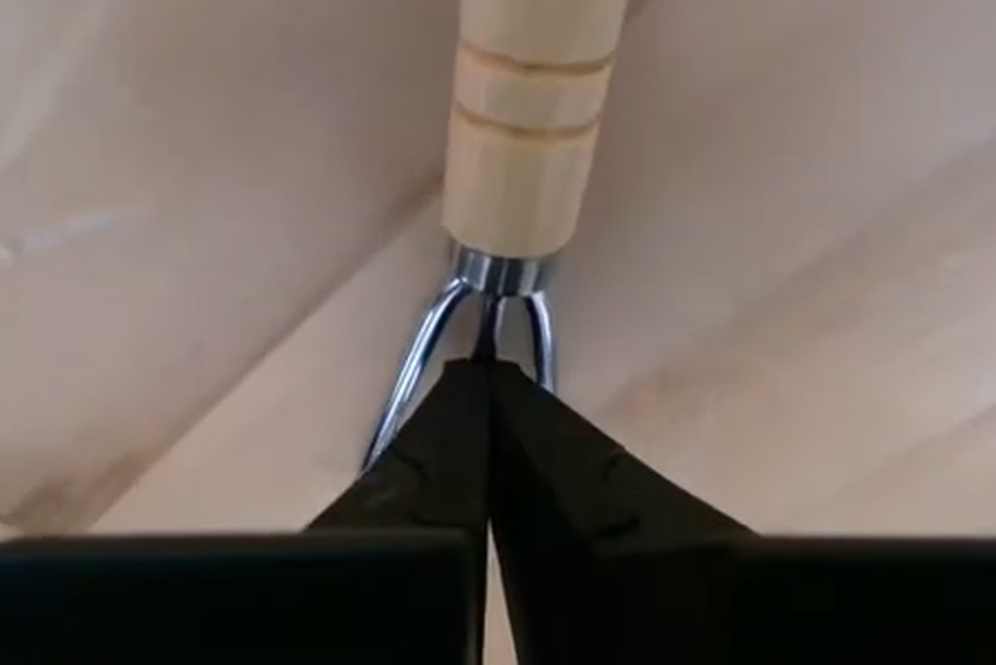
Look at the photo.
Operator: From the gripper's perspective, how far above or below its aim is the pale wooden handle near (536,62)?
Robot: 0.05 metres up
